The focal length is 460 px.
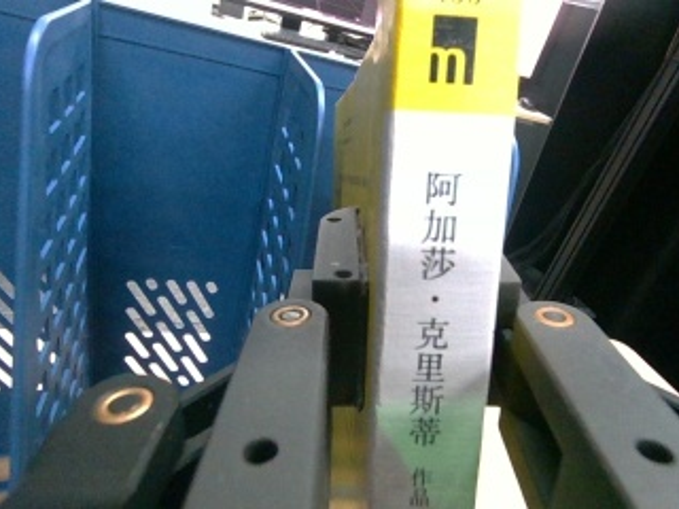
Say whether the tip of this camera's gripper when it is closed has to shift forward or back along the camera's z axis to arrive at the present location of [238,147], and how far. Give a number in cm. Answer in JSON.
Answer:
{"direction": "forward", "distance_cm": 11.8}

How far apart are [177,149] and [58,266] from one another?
0.078 m

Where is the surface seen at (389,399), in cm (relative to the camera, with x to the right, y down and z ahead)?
(0.8, 2.4, 7.4)

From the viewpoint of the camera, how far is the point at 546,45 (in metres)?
1.647

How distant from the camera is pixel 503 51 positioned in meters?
0.064

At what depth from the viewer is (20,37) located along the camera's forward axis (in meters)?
0.190

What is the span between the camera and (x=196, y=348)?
0.968 feet

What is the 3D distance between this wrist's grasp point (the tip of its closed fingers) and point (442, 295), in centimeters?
4.2

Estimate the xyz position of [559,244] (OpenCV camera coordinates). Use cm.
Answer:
(79.0, -3.4, 160.7)

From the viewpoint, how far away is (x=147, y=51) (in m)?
0.201

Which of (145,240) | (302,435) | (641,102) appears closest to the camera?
(302,435)

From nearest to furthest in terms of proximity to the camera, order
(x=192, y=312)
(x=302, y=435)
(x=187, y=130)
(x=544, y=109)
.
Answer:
(x=302, y=435)
(x=187, y=130)
(x=192, y=312)
(x=544, y=109)

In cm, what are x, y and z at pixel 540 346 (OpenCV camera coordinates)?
(3.1, 1.4, 6.8)

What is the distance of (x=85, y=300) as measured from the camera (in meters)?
0.232

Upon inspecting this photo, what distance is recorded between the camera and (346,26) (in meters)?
1.632

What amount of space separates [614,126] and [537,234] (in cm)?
50.0

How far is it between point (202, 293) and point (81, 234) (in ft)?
0.254

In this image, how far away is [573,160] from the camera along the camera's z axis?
5.086 feet

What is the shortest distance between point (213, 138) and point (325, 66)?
6.4 cm

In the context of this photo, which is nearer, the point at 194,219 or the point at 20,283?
the point at 20,283

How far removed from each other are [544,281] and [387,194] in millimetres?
1717

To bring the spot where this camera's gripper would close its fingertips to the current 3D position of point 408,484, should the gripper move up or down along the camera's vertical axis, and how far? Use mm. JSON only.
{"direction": "down", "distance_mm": 32}

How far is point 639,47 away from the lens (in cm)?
124.4

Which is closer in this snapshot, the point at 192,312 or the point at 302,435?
the point at 302,435

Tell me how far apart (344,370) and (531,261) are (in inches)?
71.52

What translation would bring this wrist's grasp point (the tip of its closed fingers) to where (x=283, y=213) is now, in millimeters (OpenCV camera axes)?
(-40, -25, 82)
